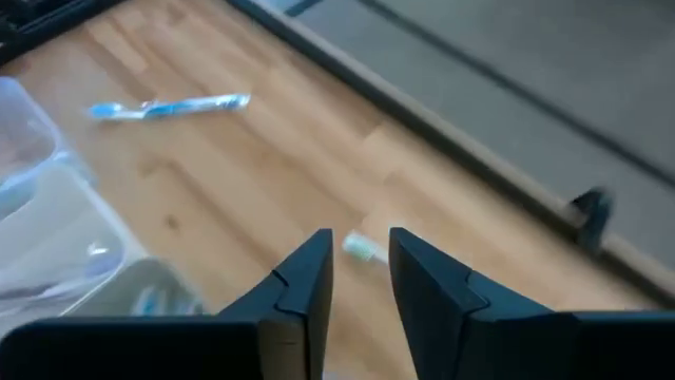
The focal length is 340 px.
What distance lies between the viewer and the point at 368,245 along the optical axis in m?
0.362

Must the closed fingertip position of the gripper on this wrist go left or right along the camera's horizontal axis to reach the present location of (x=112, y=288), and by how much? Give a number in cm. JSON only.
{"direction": "left", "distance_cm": 19.1}

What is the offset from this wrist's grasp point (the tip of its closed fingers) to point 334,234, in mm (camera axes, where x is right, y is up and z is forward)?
(-12, -33, 267)

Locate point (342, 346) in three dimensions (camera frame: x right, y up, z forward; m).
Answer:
(0.006, -0.151, 0.326)

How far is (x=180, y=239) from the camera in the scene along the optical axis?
0.372 m

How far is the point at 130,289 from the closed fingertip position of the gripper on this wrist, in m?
0.264

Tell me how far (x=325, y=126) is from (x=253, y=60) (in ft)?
0.506

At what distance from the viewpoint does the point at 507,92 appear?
1587 millimetres

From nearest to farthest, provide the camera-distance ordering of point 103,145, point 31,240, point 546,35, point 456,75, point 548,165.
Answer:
1. point 31,240
2. point 103,145
3. point 548,165
4. point 456,75
5. point 546,35

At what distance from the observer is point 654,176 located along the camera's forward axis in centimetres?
139.6

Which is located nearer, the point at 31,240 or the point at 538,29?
the point at 31,240

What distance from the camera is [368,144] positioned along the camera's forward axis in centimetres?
42.9

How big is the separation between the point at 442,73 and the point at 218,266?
5.073 ft

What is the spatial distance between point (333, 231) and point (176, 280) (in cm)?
16.1

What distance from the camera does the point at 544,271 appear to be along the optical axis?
0.359 m

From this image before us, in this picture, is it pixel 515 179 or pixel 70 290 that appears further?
pixel 515 179

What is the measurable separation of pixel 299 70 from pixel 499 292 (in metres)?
0.463

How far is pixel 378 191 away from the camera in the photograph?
0.400m

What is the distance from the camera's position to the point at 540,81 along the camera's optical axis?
1.624 meters

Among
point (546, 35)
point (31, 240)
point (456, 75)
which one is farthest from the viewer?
point (546, 35)

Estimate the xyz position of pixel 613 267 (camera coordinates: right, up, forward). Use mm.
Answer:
(287, -83, 353)

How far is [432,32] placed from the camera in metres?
1.763

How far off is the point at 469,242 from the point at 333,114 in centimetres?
22.6

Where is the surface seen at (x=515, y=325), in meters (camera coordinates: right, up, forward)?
(0.025, -0.020, 0.048)

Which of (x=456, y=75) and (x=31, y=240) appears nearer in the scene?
(x=31, y=240)

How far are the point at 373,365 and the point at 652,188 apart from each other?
1.629 m

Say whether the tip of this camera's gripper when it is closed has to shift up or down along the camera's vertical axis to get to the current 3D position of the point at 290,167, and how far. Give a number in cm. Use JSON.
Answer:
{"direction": "up", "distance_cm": 4.2}
